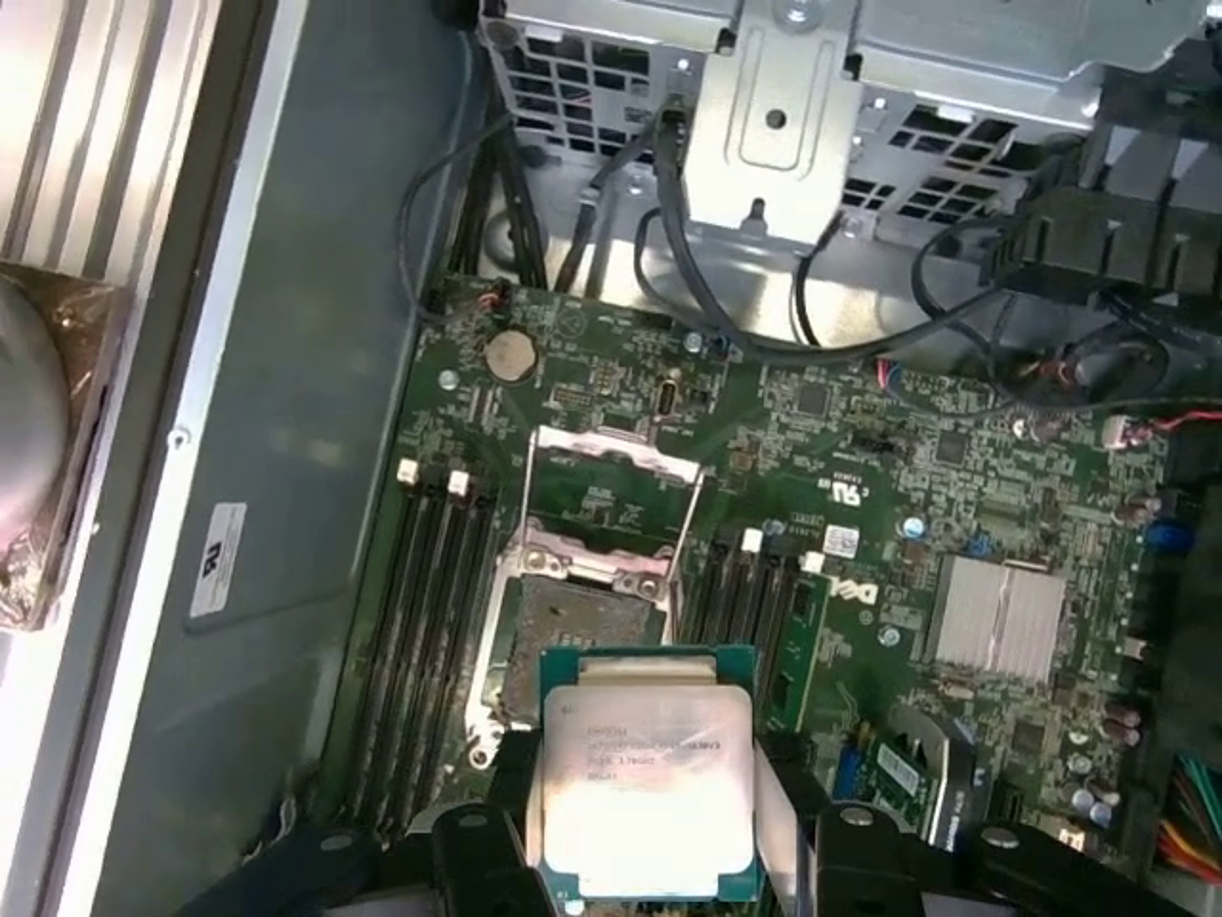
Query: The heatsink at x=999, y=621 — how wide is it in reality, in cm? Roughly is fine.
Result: 5 centimetres
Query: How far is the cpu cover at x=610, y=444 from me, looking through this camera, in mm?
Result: 307 millimetres
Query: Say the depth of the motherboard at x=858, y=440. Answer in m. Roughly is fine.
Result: 0.30 metres
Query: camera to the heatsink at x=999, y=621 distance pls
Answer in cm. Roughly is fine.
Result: 29 centimetres
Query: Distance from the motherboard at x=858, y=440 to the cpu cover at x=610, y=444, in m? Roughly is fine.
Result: 0.10 metres
